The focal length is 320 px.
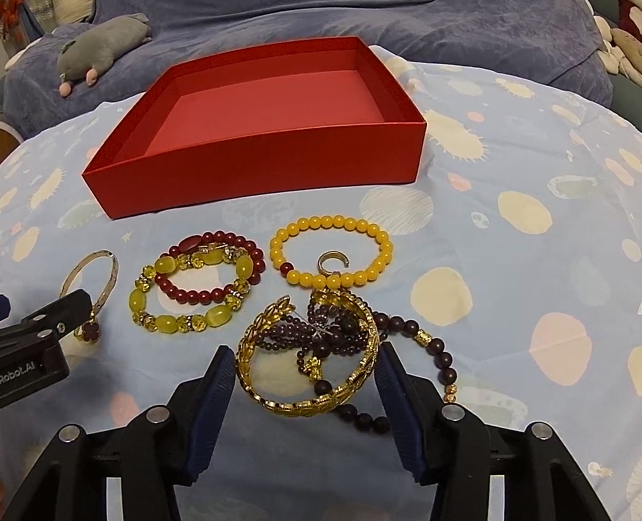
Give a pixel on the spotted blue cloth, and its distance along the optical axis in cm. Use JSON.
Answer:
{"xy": [534, 248], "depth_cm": 17.7}

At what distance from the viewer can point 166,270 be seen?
0.18 m

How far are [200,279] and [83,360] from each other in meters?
0.09

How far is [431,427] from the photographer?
0.07 metres

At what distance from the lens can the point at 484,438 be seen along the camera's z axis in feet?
0.20

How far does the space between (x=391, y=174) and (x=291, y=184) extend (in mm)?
68

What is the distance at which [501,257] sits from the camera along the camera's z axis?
0.572 ft

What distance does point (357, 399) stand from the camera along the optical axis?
0.13 metres

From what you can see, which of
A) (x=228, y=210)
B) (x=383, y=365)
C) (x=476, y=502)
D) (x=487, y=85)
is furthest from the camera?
(x=487, y=85)

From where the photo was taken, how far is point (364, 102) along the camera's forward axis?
11.52 inches

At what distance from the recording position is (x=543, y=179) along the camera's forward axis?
220 mm

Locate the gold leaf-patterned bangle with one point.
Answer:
(304, 355)

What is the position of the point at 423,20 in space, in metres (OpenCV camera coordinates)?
(0.350, -0.801, 0.790)

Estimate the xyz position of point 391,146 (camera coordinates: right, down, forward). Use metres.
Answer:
(0.045, -0.071, 0.187)

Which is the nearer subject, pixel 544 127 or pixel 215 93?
pixel 544 127

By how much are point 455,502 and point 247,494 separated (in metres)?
0.10

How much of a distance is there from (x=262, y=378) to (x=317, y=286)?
0.182 feet

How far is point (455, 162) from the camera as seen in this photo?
224 millimetres

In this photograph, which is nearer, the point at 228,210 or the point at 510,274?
the point at 510,274

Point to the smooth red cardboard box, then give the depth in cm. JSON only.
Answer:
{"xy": [263, 156], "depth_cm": 18.8}
